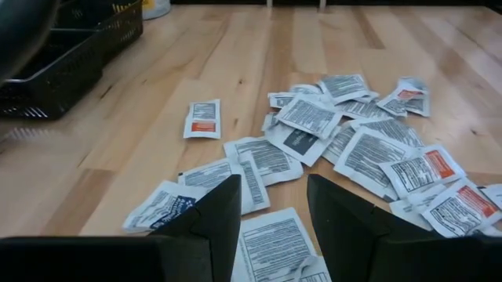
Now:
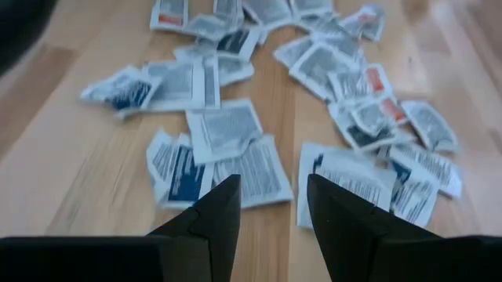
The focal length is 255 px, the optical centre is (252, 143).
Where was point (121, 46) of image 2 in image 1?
[157, 160]
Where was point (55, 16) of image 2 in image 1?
[100, 137]
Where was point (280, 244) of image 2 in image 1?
out of view
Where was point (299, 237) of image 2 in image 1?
out of view
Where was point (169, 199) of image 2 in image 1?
out of view
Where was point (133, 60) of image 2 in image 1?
[168, 174]
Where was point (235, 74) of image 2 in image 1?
[275, 177]
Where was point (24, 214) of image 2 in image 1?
out of view
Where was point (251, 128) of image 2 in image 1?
[301, 247]
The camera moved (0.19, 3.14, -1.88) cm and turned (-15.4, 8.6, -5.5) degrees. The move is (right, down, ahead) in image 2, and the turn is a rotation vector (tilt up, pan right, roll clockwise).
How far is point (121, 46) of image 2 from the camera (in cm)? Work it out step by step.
Same point in image 1: (157, 160)
Lens distortion: small
Corrected for the turn = (157, 160) rotated by (15.4, -8.6, 5.5) degrees = (109, 77)
Shift in y = 77 − 46 = 31 px
Pixels from centre = 77 − 143 = -66 px
Depth = (focal length × move down − pixels from centre × move ahead) / shift = (255 × 3.14 − (-66) × (-1.88)) / 31 = (800.7 − 124.08) / 31 = 676.62 / 31 = 21.8 cm
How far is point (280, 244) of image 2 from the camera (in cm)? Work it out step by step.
Same point in image 1: out of view, so can't triangulate
Depth ≈ 14.5 cm
